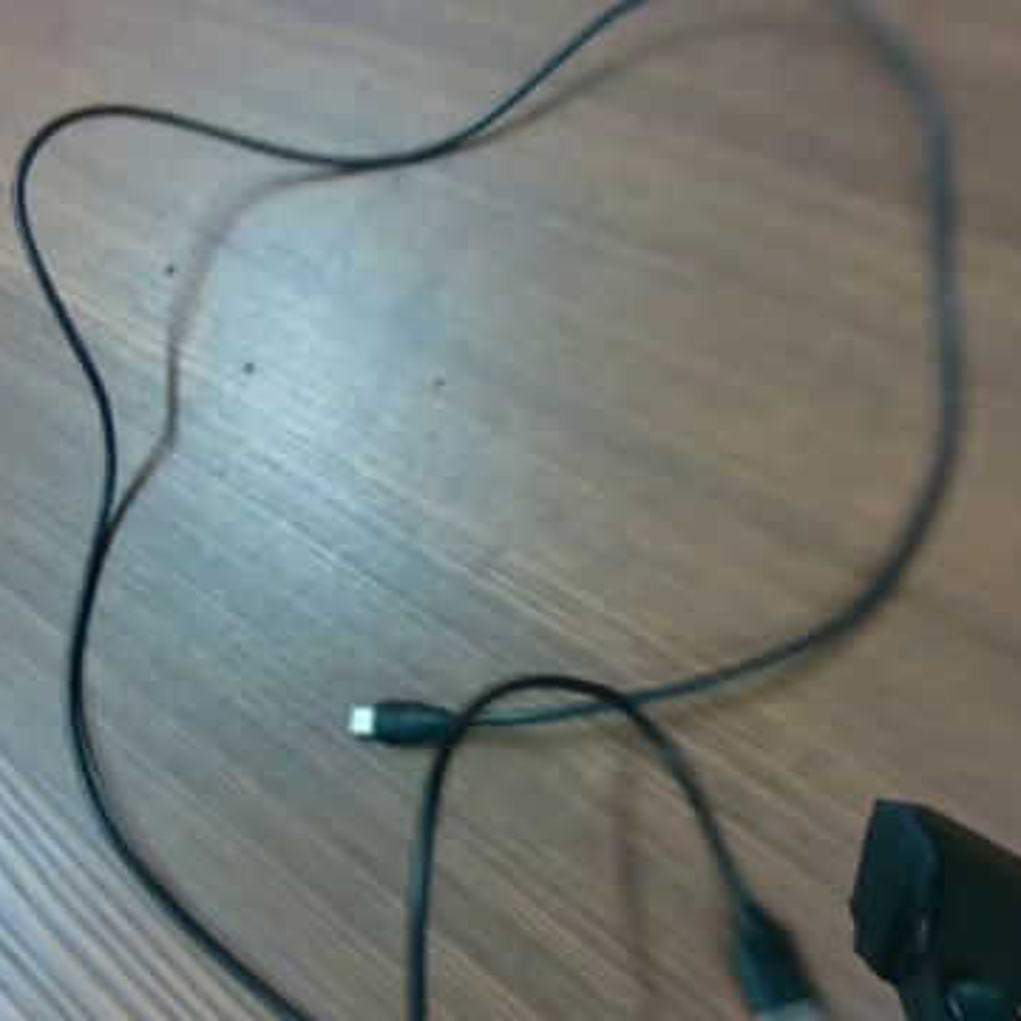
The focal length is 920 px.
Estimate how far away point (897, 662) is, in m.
0.223
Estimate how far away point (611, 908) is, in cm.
22.2
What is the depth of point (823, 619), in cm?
23.0
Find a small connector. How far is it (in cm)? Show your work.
Pixel: (404, 724)
Opposite edges: (350, 723), (455, 723)
Size in pixels = 455 − 350 = 105 px
Actual size ≈ 2.8 cm
Distance = focal length × actual size ÷ size in pixels = 920 × 2.8 ÷ 105 = 24.5 cm
